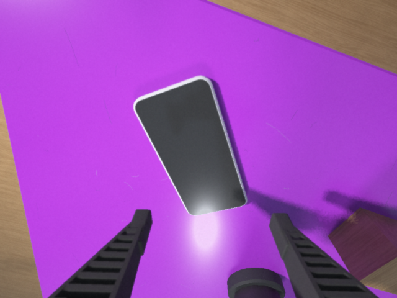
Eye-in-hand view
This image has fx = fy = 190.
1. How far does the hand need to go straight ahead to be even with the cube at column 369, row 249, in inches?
~1.4 in.
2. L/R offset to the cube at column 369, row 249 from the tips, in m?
0.172 m right.
